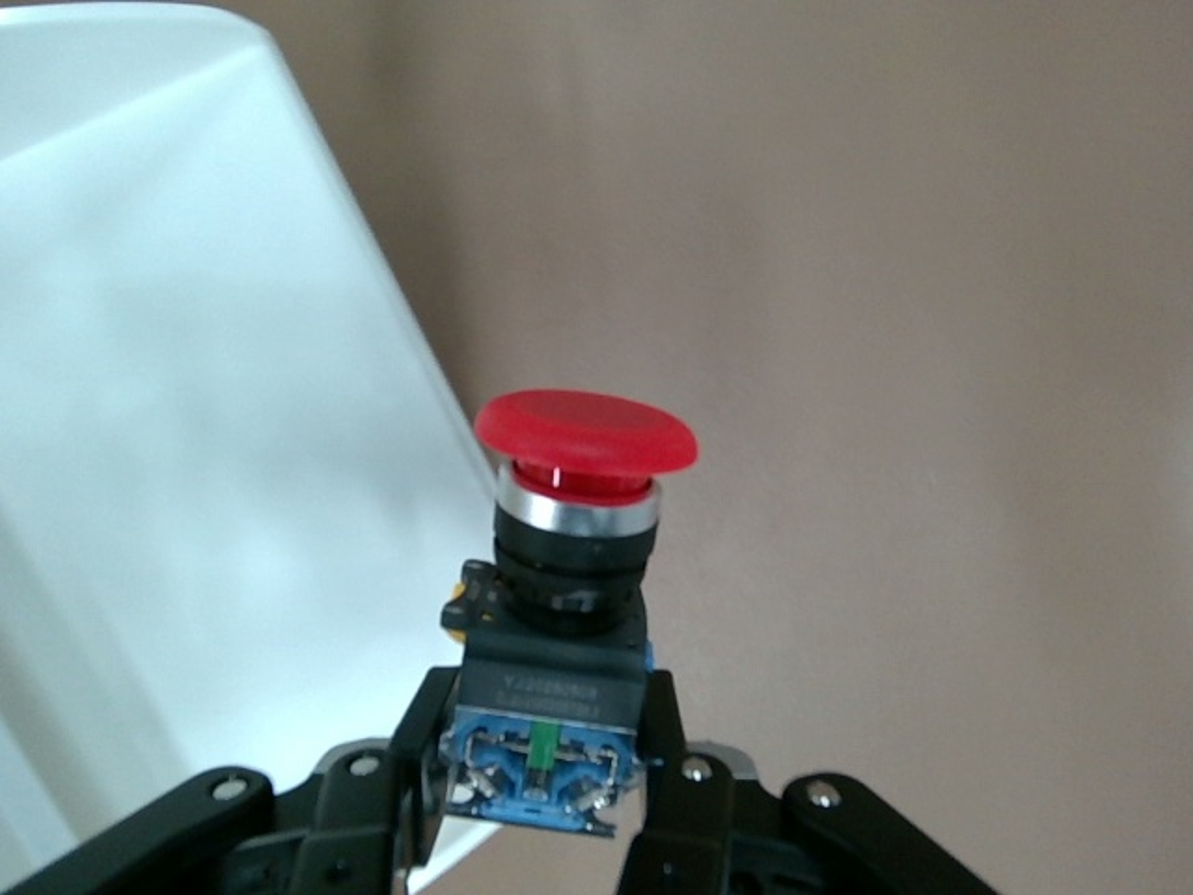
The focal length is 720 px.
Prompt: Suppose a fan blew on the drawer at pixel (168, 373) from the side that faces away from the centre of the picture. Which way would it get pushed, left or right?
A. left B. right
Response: B

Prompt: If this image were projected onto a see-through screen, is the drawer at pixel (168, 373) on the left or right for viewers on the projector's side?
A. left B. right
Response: A

